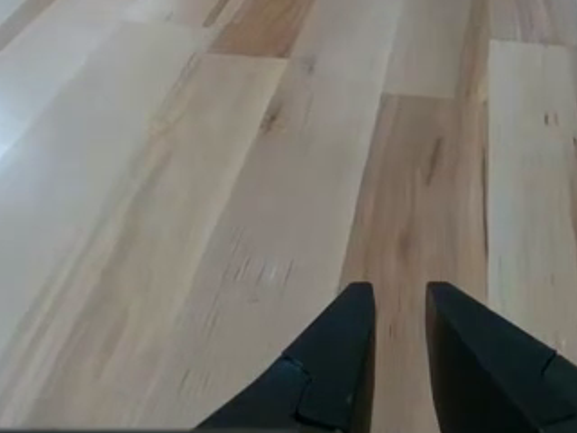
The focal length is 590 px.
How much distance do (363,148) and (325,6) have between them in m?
0.11

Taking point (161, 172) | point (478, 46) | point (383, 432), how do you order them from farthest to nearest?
point (478, 46) → point (161, 172) → point (383, 432)

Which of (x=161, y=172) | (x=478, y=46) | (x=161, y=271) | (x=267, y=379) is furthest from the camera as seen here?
(x=478, y=46)

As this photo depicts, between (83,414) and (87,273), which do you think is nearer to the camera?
(83,414)

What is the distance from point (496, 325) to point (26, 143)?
0.668ft

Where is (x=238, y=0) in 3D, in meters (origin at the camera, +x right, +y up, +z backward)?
(-0.025, 0.110, -0.301)

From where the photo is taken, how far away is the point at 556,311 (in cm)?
16.0

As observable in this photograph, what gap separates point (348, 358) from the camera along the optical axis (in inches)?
2.90

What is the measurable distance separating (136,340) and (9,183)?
0.09 m

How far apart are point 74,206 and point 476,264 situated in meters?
0.14

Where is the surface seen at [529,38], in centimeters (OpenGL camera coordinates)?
(11.1, 8.2, -25.8)

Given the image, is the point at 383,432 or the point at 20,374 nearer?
the point at 383,432

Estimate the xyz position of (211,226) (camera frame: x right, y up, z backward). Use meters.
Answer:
(-0.024, -0.003, -0.195)

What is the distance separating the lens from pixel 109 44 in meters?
0.28

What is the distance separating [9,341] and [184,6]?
0.19 meters

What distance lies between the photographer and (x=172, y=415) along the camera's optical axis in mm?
152

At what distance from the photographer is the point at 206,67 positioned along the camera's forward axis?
0.855ft

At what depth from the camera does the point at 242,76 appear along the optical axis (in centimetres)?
25.4

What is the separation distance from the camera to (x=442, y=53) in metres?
0.26

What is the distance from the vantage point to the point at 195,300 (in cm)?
17.5

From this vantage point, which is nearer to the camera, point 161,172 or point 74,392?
point 74,392

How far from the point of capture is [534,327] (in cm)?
15.7
